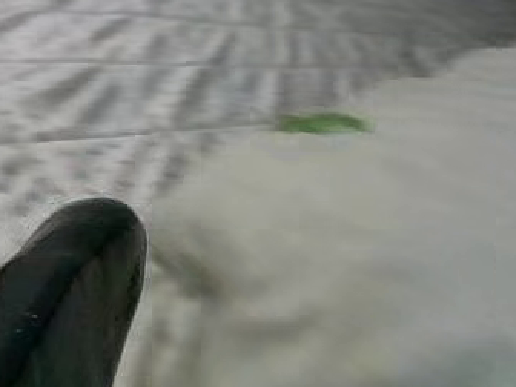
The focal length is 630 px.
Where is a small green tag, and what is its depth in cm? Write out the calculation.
Pixel: (323, 120)
Edges: (275, 126), (364, 120)
Span in pixels = sqrt((364 - 275)^2 + (126 - 120)^2) = 89 px
Physical span: about 3.9 cm
Depth = focal length * physical span / span in pixels = 630 * 3.9 / 89 = 27.6 cm
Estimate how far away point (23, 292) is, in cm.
6.9
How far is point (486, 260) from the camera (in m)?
0.200
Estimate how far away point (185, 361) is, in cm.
24.0
